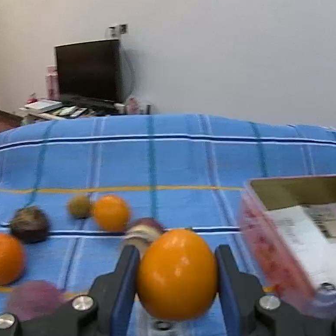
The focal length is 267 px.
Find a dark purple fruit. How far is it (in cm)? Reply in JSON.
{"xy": [30, 224], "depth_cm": 23.3}
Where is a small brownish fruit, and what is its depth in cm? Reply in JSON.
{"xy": [79, 206], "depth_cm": 27.4}
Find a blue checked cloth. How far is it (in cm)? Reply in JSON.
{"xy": [140, 159], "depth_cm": 35.4}
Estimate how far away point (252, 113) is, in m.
1.352
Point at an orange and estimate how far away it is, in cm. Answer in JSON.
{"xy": [177, 274], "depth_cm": 9.7}
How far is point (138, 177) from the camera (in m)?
0.340
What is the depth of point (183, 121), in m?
0.388
